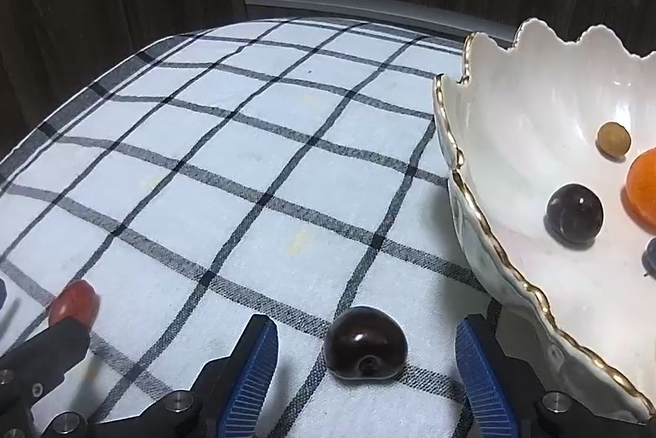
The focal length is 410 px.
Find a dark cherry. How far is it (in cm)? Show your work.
Position in the image: (367, 344)
Edges: (324, 344), (408, 344)
Apparent size = 408 - 324 = 84 px
Physical size ≈ 2.9 cm
Depth = focal length · physical size / apparent size = 410 · 2.9 / 84 = 14.2 cm
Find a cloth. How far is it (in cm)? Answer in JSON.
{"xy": [230, 167], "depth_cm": 21.6}
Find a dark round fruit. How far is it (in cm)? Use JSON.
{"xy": [574, 215], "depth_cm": 16.9}
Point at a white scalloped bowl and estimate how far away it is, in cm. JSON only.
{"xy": [558, 76], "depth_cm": 23.2}
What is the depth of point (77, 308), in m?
0.14
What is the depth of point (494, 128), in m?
0.20
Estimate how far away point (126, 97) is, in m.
0.27
